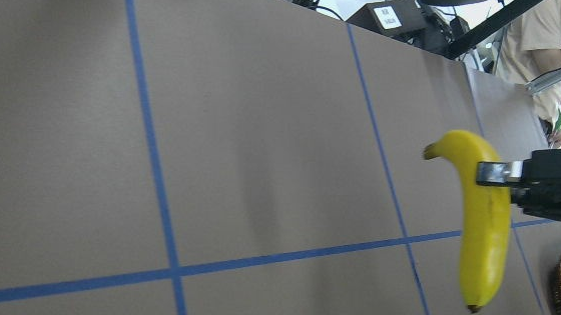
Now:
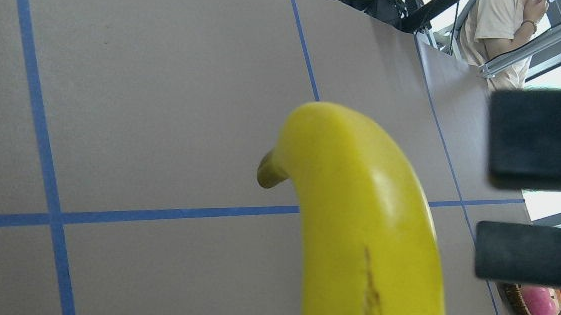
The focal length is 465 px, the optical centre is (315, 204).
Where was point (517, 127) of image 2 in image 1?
moved
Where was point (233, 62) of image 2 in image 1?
[307, 113]
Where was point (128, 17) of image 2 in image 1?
[222, 84]
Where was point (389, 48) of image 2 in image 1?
[440, 78]
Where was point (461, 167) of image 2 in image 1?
hidden
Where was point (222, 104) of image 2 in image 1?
[300, 154]
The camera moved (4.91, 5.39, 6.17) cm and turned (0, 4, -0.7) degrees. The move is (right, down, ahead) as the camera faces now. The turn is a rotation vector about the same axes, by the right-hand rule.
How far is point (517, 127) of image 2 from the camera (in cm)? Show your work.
Match in image 1: it moved, so can't triangulate
Depth by eye ~ 12.2 cm
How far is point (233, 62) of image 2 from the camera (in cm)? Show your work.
Match in image 1: (307, 113)
Lens distortion: small
With the camera's turn undone = (307, 113) rotated by (0, -4, 0.7) degrees = (276, 112)
Shift in y = 112 - 62 = 50 px
Pixels from centre = 112 - 204 = -92 px
Depth = (focal length * move down - pixels from centre * move ahead) / shift = (465 * 5.39 - (-92) * 6.17) / 50 = (2506.35 - (-567.64)) / 50 = 3073.99 / 50 = 61.5 cm
